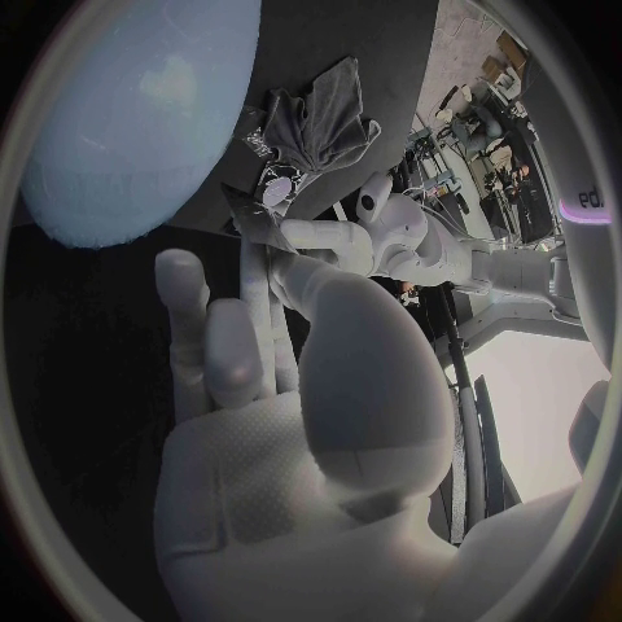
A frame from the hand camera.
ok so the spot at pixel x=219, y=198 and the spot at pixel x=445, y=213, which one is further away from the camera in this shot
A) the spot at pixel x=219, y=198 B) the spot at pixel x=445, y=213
B
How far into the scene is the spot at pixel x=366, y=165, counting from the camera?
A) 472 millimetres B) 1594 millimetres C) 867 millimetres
A
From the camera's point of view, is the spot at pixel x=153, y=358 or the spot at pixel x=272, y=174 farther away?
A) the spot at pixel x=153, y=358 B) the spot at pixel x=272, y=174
A
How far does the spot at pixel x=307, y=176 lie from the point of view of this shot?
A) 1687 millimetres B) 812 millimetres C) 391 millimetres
C
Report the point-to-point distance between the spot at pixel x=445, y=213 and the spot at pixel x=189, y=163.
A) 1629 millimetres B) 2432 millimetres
A
